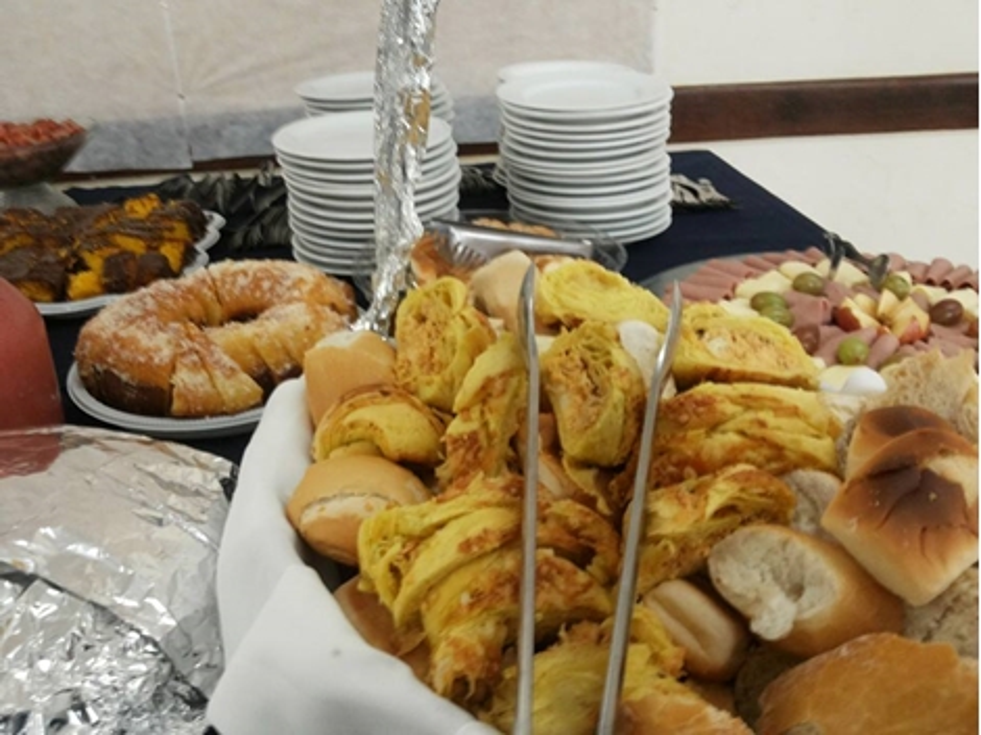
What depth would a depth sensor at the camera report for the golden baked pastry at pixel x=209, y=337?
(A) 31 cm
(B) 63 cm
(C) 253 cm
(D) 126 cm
D
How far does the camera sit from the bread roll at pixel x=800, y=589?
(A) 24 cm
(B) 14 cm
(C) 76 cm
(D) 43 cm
C
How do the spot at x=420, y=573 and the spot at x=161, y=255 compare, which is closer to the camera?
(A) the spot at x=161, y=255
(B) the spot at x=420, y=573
B
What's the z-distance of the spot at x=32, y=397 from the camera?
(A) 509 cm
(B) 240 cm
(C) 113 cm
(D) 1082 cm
C
